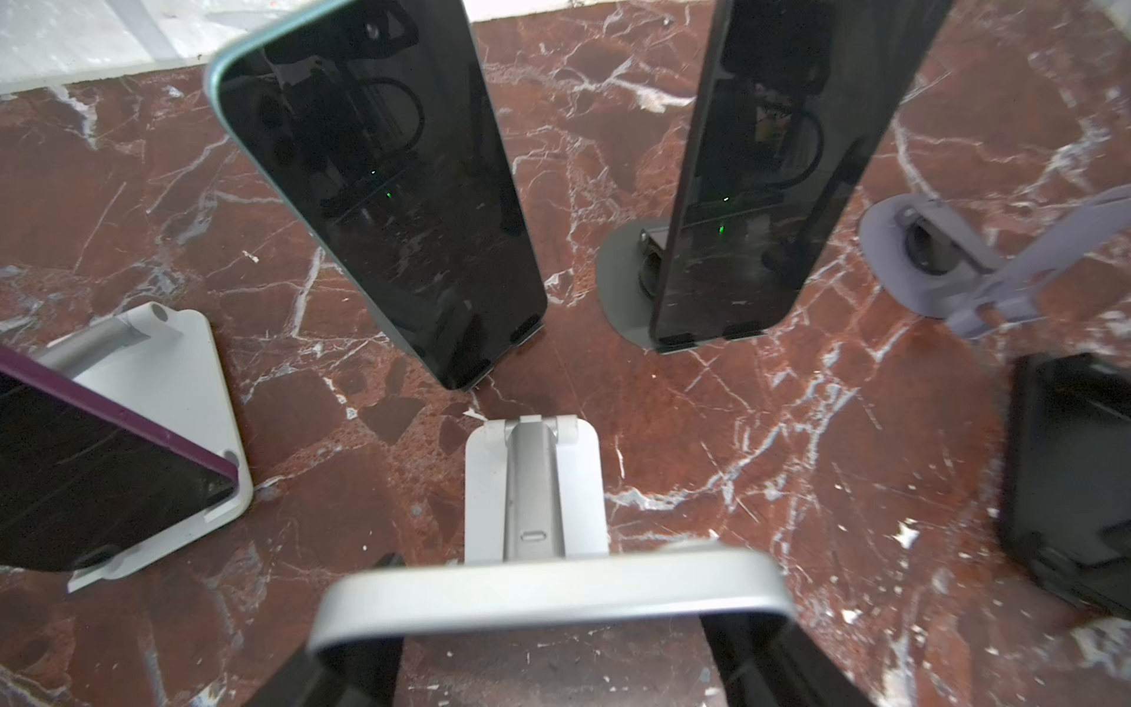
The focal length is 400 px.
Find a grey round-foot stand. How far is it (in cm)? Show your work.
Position in the image: (626, 305)
Edge pixels: (622, 335), (634, 221)
Size in pixels = √((634 − 622)² + (335 − 221)²) = 115 px
Physical size ≈ 7.2 cm
Depth = focal length × physical size / size in pixels = 400 × 7.2 / 115 = 25.0 cm
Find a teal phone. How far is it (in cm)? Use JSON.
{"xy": [347, 96], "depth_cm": 10.7}
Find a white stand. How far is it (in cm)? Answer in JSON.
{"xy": [162, 376], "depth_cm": 19.8}
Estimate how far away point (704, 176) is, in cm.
13.2
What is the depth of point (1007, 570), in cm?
19.9
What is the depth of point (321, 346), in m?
0.217
